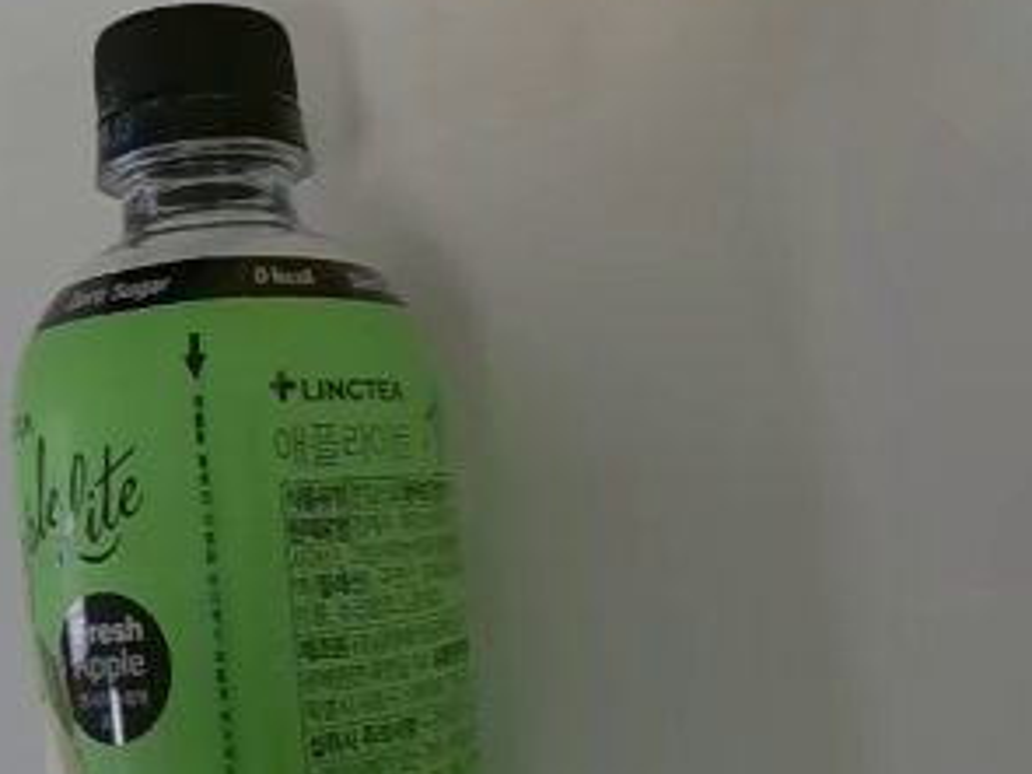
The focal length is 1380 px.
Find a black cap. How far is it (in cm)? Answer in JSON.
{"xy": [173, 71], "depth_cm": 19.4}
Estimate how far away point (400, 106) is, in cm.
23.0
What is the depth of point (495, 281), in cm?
22.4
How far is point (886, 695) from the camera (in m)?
0.20
